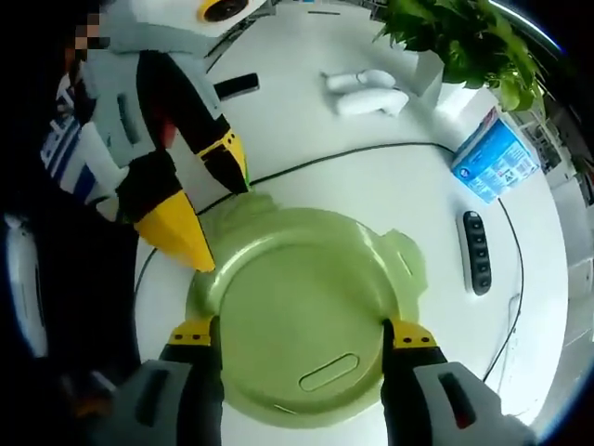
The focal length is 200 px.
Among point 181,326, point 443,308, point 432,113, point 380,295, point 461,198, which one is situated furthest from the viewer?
point 432,113

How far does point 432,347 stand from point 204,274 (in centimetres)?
13.4

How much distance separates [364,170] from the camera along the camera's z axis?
9.37 inches

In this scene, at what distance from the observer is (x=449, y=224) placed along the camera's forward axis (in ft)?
0.713

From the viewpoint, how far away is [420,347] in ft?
0.222

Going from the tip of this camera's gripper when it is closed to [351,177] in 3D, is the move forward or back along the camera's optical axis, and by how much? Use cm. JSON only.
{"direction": "forward", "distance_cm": 10.6}

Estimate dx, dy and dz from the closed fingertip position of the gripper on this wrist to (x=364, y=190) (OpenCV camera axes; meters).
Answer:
(0.058, -0.101, 0.101)

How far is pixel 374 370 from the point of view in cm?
10.4

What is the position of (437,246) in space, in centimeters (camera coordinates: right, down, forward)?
(16.5, 2.3, 20.7)

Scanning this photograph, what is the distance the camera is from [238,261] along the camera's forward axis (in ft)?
0.381

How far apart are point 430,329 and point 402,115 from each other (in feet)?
1.117

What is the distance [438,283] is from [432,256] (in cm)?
3.4

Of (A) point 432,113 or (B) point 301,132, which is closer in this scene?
(B) point 301,132

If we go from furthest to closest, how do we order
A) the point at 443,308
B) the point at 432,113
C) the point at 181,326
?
the point at 432,113, the point at 443,308, the point at 181,326

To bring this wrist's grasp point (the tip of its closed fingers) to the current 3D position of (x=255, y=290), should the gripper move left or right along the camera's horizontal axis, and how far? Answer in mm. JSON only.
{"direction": "left", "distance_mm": 43}

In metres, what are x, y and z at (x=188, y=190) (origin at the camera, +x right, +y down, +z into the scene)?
(-0.158, -0.051, 0.227)

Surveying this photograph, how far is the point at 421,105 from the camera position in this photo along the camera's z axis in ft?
0.988

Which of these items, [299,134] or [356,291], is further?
[299,134]

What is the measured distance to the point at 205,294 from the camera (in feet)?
0.348

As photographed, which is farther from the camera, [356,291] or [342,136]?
[342,136]

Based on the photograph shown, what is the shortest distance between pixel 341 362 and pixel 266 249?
0.092 m

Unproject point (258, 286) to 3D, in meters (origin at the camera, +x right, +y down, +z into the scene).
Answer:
(-0.030, 0.036, 0.116)

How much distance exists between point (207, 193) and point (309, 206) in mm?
131

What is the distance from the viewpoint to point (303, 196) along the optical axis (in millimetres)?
224

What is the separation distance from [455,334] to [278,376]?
0.222 m

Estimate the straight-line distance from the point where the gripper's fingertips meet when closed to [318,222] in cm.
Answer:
5.9

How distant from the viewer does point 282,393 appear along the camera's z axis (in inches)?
3.87
